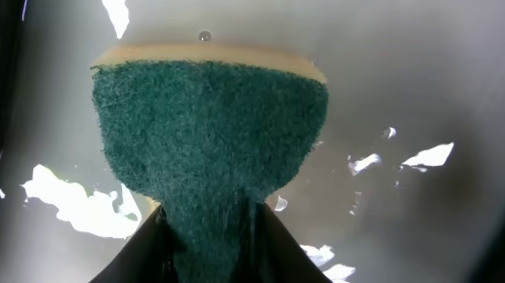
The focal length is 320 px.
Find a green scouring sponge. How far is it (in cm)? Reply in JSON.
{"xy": [212, 107], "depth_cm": 7.2}
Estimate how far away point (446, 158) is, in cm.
10.4
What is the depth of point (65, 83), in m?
0.099
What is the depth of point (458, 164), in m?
0.105
